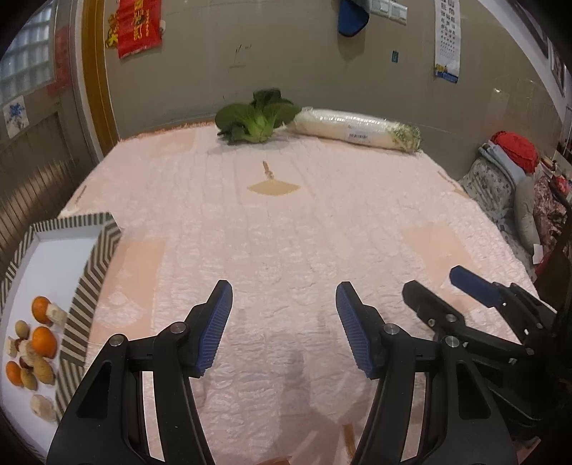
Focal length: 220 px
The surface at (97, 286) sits 6.7 inches from the camera.
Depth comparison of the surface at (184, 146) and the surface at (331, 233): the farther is the surface at (184, 146).
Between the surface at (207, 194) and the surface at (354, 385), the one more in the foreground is the surface at (354, 385).
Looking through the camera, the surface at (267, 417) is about 4.7 inches away.
